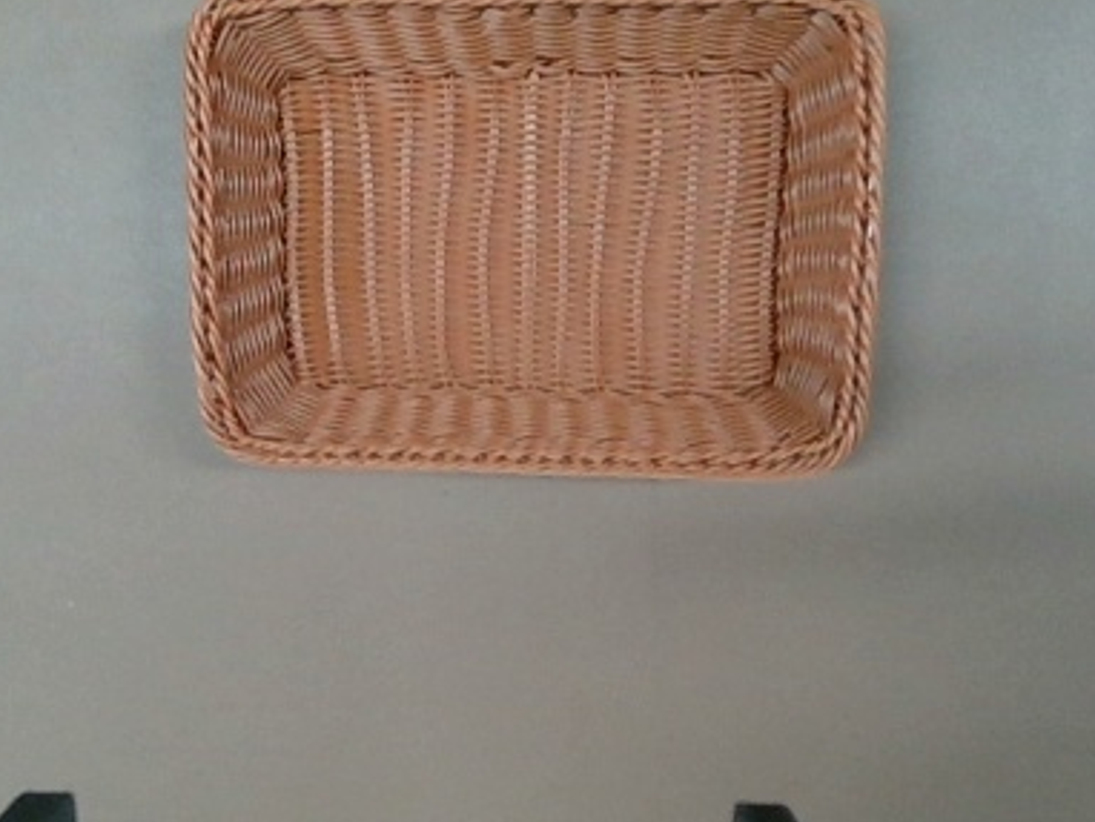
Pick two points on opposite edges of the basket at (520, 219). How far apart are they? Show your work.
True size ≈ 34.1 cm
Edges: (190, 226), (875, 226)
Size in the image = 875 − 190 = 685 px
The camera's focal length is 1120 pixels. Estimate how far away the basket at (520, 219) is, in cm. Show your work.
Depth = focal length × true size / size in the image = 1120 × 34.1 / 685 = 55.8 cm
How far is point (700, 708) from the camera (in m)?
0.65
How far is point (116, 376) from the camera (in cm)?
64.7
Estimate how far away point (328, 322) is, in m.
0.63
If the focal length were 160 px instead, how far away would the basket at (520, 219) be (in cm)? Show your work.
Depth = focal length × true size / size in the image = 160 × 34.1 / 685 = 8.0 cm
